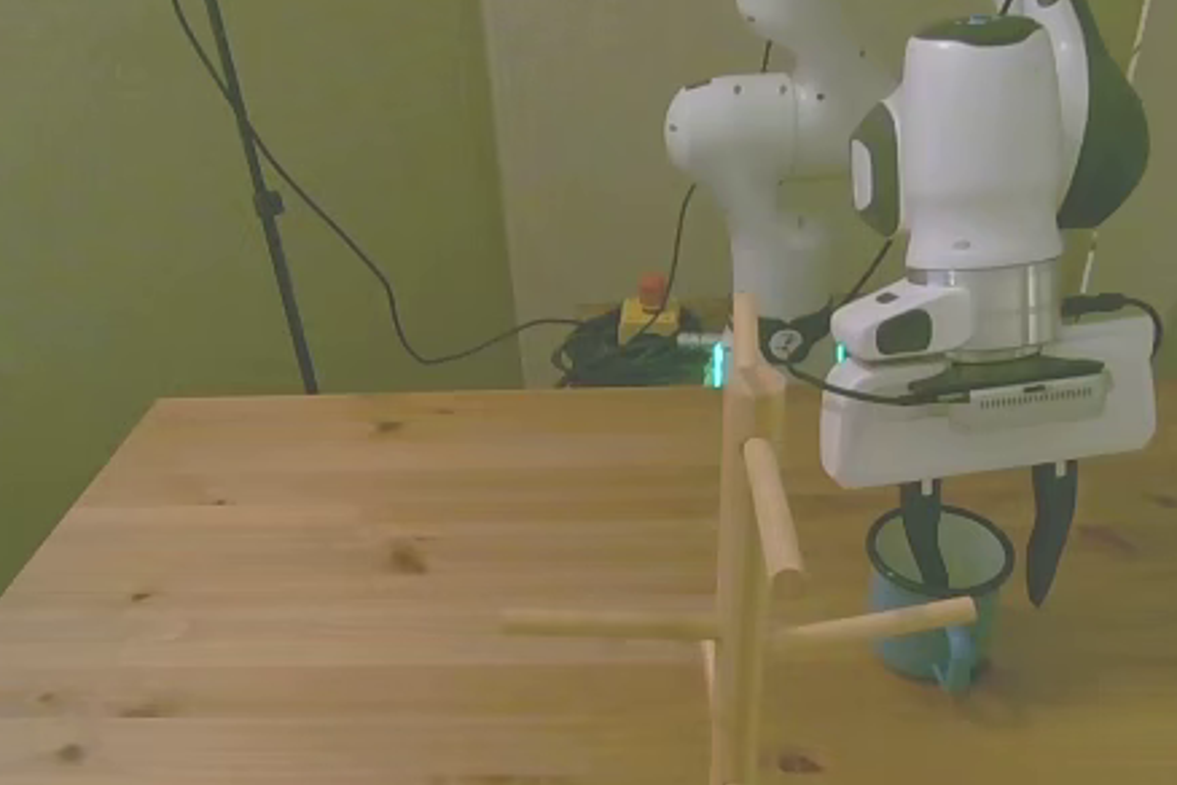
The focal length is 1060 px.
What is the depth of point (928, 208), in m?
0.583
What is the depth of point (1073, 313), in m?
0.620
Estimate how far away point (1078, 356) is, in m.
0.615
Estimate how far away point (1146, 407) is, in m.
0.626
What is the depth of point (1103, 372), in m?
0.621
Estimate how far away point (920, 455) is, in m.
0.625
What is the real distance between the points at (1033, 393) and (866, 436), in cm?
10.2
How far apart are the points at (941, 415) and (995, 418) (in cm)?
3.2
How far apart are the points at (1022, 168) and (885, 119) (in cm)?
10.2
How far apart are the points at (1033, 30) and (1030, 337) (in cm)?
16.0
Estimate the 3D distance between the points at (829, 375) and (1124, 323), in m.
0.176
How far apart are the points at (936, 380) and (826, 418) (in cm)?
6.6
